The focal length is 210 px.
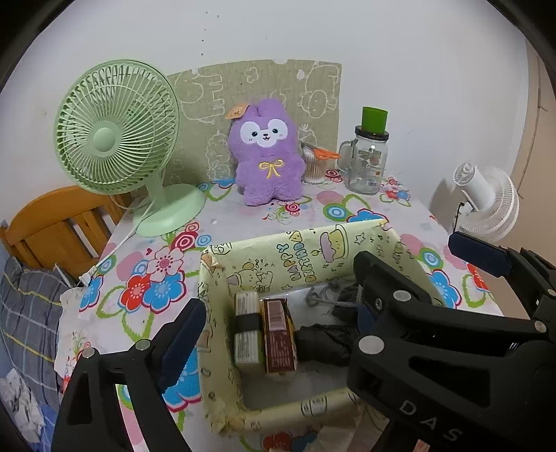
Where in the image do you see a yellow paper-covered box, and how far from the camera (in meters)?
[302, 257], 0.219 meters

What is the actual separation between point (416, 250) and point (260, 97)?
0.435 meters

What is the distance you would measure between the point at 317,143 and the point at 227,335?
1.536 ft

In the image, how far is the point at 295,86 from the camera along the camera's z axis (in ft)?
1.236

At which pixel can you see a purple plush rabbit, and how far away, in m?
(268, 153), 0.364 m

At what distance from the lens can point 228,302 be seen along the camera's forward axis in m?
0.204

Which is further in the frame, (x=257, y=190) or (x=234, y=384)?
(x=257, y=190)

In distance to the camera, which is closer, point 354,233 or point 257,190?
point 354,233

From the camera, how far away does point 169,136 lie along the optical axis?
250mm

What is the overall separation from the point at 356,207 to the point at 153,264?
0.387 m

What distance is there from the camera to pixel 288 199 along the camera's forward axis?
1.350 feet

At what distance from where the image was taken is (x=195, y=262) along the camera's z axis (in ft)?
1.018

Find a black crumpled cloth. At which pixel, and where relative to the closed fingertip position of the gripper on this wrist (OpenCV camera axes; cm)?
(324, 344), offset (4.2, 6.2, 5.4)

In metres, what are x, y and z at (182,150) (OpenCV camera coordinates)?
(-0.231, -0.218, 0.434)

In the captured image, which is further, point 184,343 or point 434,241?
point 434,241

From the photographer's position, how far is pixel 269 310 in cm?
18.7

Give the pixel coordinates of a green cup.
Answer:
(374, 121)

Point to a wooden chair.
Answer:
(59, 223)

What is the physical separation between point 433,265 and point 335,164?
353mm

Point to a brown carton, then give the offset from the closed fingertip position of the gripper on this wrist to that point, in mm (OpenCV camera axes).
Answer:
(278,337), offset (-2, 44, 36)

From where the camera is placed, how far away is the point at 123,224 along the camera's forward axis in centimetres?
39.2

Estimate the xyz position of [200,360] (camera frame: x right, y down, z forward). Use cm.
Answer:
(-5.2, 7.6, 11.6)

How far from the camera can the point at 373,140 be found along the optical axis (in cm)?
35.1
